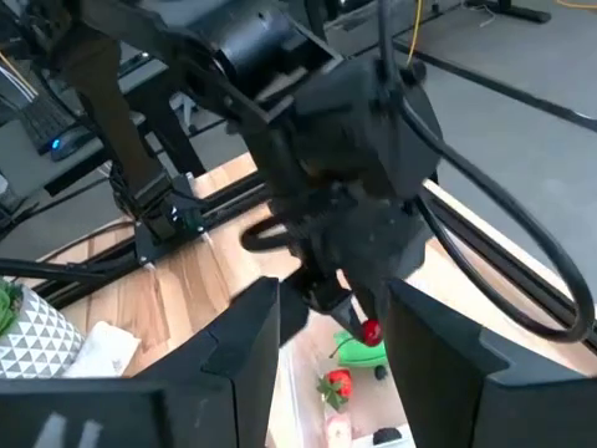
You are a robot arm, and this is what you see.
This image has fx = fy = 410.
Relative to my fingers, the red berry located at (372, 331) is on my right.
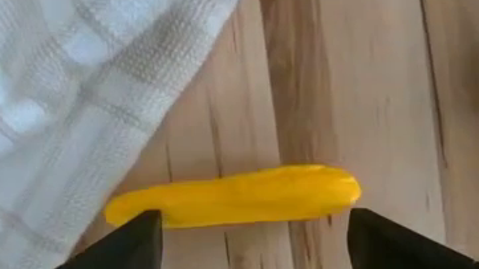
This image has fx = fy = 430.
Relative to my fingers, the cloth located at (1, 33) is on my left.
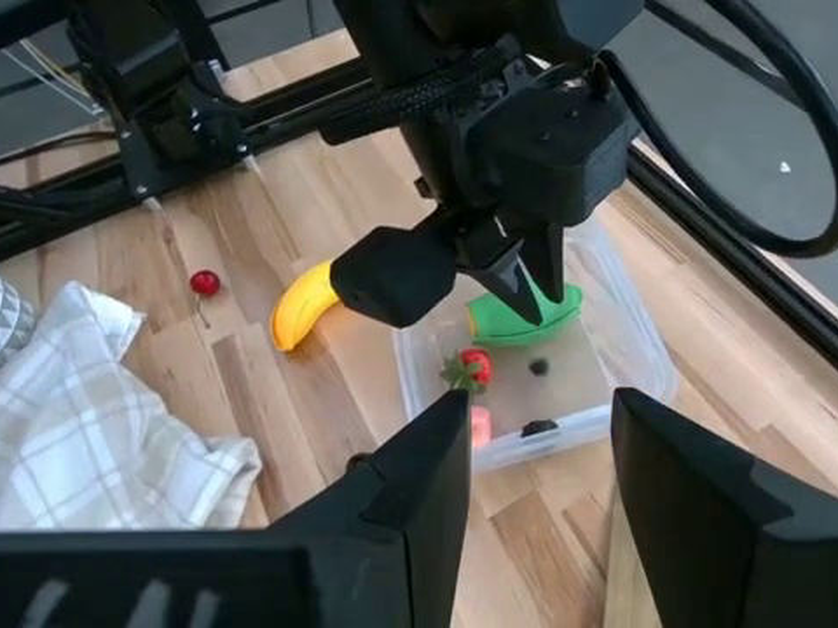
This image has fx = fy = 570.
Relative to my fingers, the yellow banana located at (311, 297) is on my left.
